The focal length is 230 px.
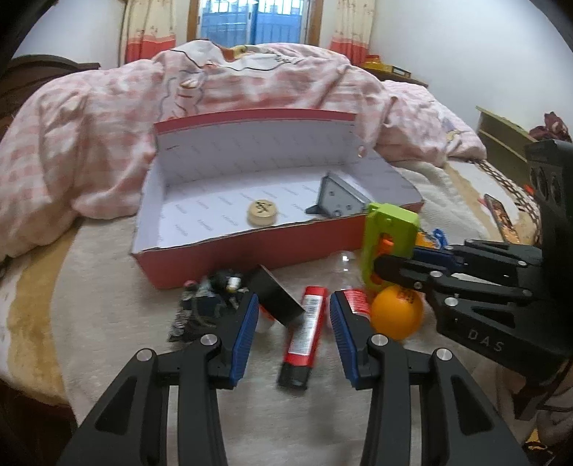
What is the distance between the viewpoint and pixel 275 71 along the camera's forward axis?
0.28m

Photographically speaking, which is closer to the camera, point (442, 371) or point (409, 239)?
point (442, 371)

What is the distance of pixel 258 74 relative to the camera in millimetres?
272

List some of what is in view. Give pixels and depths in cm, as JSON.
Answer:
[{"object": "tape roll", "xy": [277, 299], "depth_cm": 12.4}]

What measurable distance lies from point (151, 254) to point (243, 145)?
191 millimetres

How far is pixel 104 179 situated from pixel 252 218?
0.21 m

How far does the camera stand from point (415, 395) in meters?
0.11

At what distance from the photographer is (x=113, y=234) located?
21.0cm

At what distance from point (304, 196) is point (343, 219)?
10.3 centimetres

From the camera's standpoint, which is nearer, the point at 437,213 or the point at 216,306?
the point at 216,306

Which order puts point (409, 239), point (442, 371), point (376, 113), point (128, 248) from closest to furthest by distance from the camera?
point (442, 371), point (409, 239), point (128, 248), point (376, 113)

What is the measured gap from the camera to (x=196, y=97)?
257 mm

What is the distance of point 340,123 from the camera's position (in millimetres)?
287

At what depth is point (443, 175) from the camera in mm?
347

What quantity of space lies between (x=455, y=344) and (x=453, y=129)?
748 millimetres

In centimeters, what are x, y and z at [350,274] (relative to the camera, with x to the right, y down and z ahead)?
(5.8, 3.8, 19.5)

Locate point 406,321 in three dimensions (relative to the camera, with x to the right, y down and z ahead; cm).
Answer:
(7.9, 5.8, 12.4)

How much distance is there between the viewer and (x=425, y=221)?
0.27 m
